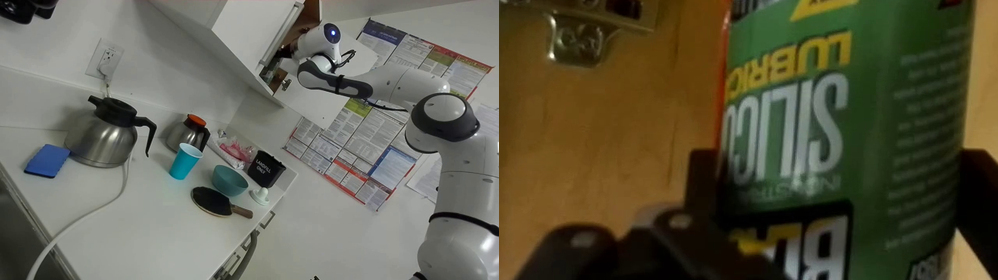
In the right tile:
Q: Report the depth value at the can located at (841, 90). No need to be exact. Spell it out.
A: thirteen centimetres
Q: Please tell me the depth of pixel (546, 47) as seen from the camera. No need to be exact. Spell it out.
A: twenty-three centimetres
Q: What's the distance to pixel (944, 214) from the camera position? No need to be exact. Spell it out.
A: fifteen centimetres
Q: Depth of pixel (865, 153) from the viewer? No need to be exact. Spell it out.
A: fourteen centimetres
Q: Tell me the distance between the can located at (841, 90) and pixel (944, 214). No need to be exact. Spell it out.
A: four centimetres
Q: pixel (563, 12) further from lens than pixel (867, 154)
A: yep
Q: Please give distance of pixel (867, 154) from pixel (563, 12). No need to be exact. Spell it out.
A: fourteen centimetres
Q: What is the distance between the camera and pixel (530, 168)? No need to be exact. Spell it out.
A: twenty-three centimetres
